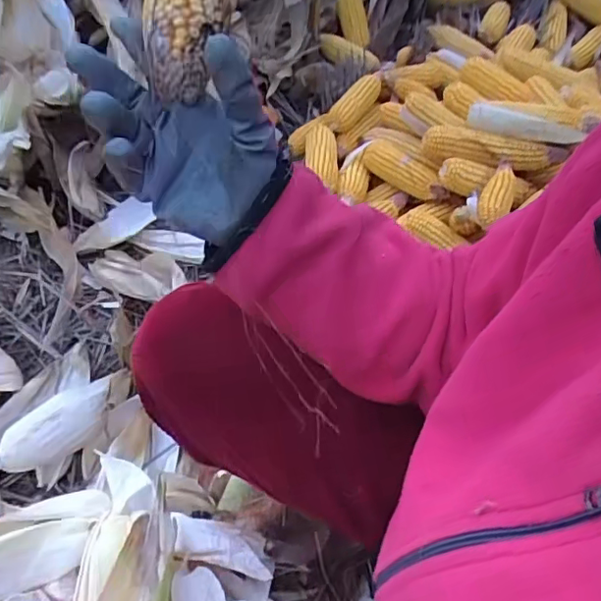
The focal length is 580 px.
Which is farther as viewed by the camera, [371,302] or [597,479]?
[371,302]

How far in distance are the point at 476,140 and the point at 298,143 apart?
325 millimetres

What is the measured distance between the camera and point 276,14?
1.02m

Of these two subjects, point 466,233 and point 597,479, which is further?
point 466,233

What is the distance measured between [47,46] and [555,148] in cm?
98.2

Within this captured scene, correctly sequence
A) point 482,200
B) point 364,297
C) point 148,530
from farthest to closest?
point 482,200 > point 148,530 > point 364,297

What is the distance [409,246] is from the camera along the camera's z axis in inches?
17.44

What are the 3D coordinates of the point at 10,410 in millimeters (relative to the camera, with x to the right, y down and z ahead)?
(-425, 162, 848)

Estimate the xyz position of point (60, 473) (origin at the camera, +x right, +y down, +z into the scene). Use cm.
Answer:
(-35.1, 25.4, 84.7)

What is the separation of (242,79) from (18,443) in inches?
25.15

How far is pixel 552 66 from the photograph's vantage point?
1138 mm

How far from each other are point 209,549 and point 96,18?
1066 mm

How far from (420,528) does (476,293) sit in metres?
0.16

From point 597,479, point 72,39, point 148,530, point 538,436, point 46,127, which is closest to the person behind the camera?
point 597,479

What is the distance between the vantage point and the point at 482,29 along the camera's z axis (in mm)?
1311

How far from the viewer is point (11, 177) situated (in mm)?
1044

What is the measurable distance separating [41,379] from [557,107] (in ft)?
3.03

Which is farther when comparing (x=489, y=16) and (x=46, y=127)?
(x=489, y=16)

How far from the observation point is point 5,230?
1019 mm

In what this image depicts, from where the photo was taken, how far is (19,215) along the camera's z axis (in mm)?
976

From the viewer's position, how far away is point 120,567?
1.962ft

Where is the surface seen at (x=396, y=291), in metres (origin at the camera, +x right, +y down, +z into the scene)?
(0.068, -0.007, 0.410)

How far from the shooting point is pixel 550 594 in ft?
0.76
